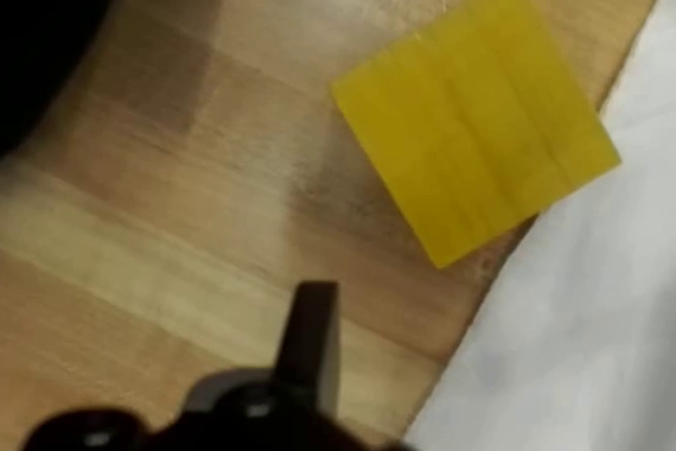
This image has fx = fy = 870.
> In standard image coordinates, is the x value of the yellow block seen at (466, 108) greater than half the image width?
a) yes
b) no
a)
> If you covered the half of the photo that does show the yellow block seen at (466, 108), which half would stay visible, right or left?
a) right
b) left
b)
